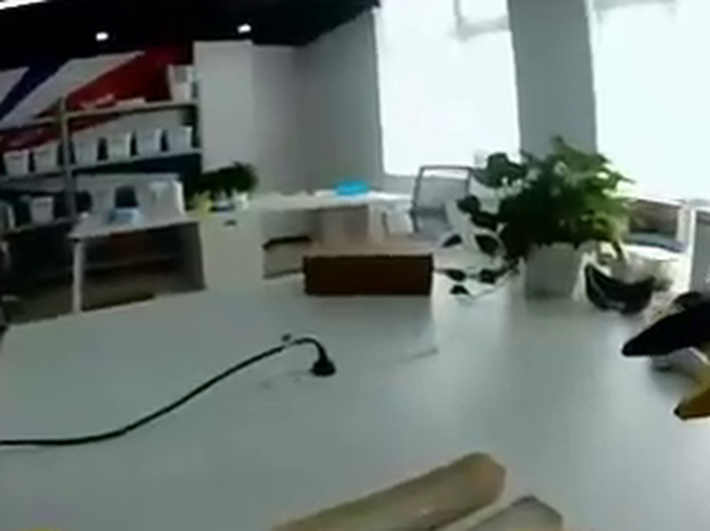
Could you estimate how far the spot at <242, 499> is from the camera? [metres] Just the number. 0.43
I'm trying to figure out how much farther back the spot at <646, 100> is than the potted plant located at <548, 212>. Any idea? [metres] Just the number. 1.24
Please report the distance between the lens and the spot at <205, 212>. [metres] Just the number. 3.16
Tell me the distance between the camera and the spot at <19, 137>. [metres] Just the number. 4.58
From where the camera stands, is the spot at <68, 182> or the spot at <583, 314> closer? spot at <583, 314>
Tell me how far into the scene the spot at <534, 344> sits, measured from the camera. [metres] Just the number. 0.82
